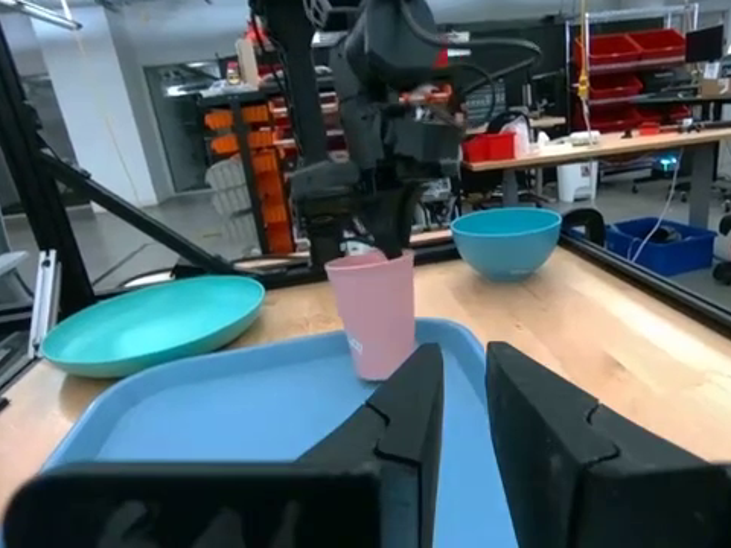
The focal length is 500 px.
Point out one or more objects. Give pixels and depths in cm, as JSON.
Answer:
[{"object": "cup", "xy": [373, 311], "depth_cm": 43.2}]

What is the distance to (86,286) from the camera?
0.74 meters

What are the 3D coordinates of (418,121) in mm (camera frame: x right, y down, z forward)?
(44, -126, 403)

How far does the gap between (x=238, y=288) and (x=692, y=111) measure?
3.76 meters

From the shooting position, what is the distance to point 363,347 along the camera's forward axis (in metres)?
0.46

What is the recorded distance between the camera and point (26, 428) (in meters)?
0.51

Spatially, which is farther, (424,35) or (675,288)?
(675,288)

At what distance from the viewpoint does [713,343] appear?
43.2cm

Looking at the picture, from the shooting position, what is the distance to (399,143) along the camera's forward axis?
41.5 cm

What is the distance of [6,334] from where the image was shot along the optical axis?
2.373ft

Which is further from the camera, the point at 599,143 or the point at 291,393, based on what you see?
the point at 599,143

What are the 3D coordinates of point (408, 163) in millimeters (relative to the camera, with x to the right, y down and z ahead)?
(39, -96, 426)

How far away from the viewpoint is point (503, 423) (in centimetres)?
8.7

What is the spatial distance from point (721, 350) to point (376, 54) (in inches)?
15.70

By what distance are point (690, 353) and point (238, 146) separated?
247.4cm

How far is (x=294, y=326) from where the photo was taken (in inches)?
24.93

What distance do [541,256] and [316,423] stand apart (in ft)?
1.23

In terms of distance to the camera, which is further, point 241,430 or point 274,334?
point 274,334
